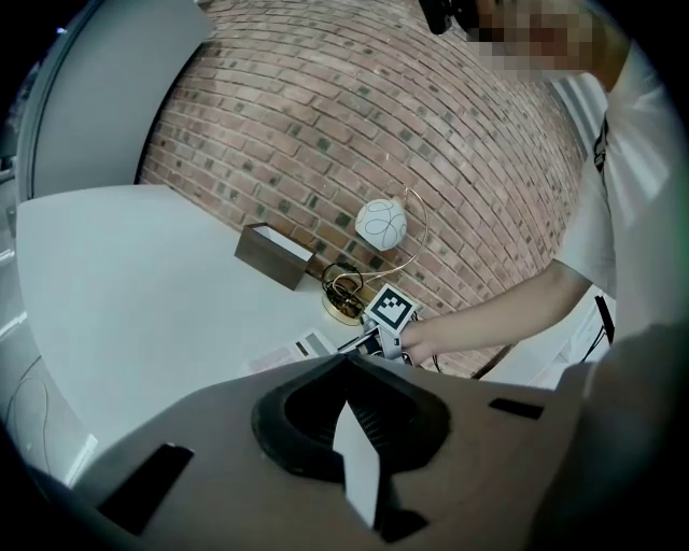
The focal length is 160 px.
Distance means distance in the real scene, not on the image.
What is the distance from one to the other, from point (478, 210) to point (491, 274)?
30.5 cm

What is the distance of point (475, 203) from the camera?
1.577 feet

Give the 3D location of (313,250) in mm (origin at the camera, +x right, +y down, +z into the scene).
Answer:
(-109, -85, 551)

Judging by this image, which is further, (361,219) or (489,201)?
(489,201)

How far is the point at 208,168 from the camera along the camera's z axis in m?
0.429

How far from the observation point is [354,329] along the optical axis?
18.39 inches

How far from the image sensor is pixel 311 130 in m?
0.407

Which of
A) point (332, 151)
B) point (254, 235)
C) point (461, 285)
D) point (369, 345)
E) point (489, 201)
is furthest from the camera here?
point (461, 285)

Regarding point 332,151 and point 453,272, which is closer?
point 332,151

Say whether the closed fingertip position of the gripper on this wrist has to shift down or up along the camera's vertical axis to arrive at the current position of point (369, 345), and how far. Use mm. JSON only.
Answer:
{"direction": "down", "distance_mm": 59}

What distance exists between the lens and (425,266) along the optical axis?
0.576 meters

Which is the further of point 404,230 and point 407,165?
point 407,165

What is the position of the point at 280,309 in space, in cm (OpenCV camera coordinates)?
(-15.2, 8.1, 36.0)

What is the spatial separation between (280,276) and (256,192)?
1.032 feet

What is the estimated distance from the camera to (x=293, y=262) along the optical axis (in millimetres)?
409

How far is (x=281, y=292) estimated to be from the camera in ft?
1.348

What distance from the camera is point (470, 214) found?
497 millimetres

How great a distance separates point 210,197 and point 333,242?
504 mm

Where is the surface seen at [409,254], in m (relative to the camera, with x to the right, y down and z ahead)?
(0.231, -0.074, 0.561)

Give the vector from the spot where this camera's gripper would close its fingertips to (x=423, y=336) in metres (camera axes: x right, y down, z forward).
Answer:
(0.125, 0.051, 0.141)

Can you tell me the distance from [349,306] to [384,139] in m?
0.538

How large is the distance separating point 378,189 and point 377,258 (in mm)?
232

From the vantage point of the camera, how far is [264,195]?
482 mm

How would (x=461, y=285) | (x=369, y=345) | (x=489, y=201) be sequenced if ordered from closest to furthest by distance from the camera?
(x=369, y=345)
(x=489, y=201)
(x=461, y=285)

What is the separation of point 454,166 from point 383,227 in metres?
0.401

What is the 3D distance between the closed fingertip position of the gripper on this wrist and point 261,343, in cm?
22.5

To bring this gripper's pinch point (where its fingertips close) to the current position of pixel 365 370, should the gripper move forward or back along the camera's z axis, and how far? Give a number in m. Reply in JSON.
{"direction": "back", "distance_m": 0.032}
